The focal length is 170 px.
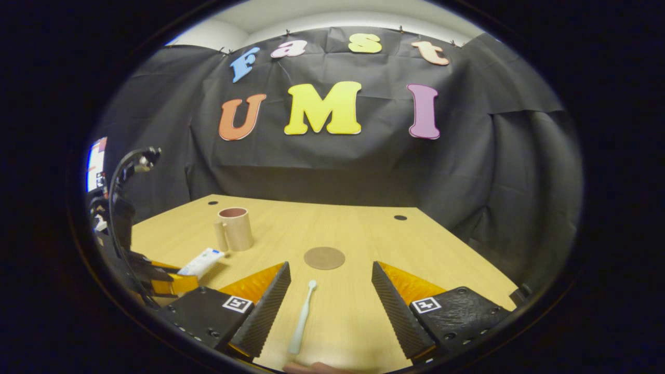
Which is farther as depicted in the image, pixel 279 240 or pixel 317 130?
pixel 317 130

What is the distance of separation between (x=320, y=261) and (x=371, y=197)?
478mm

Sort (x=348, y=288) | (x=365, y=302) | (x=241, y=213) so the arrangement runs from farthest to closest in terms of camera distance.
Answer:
(x=241, y=213) > (x=348, y=288) > (x=365, y=302)

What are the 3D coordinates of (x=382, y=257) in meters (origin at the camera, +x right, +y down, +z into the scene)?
(0.116, 0.182, 0.363)

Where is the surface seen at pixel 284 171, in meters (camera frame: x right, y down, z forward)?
(-0.237, -0.109, 0.769)

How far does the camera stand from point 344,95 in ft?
2.176

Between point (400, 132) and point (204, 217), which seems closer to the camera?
point (204, 217)

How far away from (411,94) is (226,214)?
878mm

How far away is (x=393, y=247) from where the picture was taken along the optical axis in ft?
1.330

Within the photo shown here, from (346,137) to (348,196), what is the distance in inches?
12.01

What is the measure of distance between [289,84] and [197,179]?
2.916 ft

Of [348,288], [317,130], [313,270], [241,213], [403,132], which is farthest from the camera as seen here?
[317,130]

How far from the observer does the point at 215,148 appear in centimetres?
80.7

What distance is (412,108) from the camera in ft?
1.932

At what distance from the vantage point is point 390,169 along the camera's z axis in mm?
699

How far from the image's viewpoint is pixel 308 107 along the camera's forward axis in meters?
0.703

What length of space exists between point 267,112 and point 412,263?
94.2cm

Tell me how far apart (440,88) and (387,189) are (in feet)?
2.177

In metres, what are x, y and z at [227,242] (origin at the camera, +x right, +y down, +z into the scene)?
(-0.265, 0.146, 0.333)

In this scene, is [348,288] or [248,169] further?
[248,169]

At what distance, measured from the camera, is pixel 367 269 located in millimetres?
318

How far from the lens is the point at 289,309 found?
19.8cm

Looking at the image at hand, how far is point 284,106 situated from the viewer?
0.717 m
